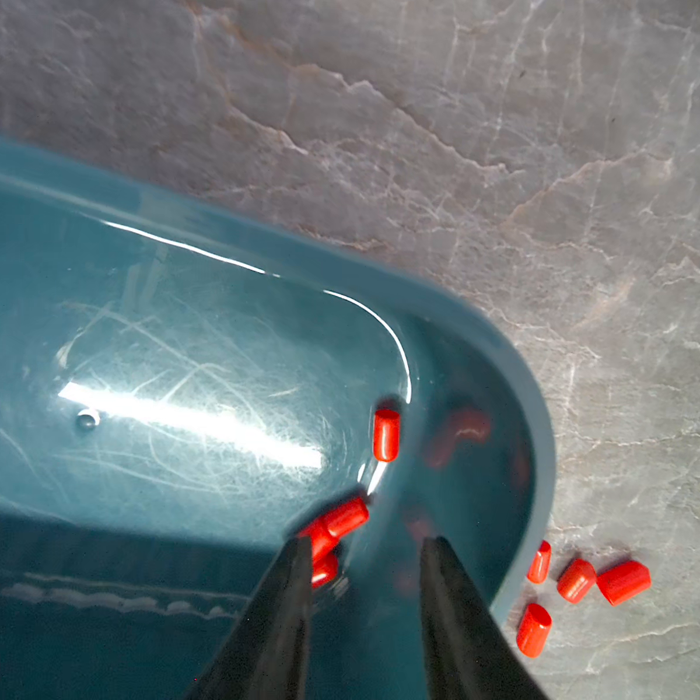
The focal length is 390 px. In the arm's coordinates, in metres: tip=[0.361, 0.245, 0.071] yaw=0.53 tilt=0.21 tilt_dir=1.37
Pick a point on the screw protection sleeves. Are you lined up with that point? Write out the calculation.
Screw protection sleeves: at (385, 433)
Spot straight below the gripper: (343, 438)
Error right in the image ≈ 0.015 m
Error up in the image ≈ 0.004 m
Image right, in the arm's axes = (cos(yaw), sin(yaw)) = (cos(0.53), sin(0.53)) = (0.863, 0.506)
Image up, in the arm's axes = (-sin(yaw), cos(yaw)) = (-0.506, 0.863)
Move = error right × image right + error up × image up = 0.015 × (0.863, 0.506) + 0.004 × (-0.506, 0.863) = (0.011, 0.011) m
Target = tip + move = (0.361, 0.245) + (0.011, 0.011) = (0.372, 0.256) m
Length of the move = √(0.011² + 0.011²) = 0.016 m
Lined up (within 0.02 m)? 0.016 < 0.02, so yes
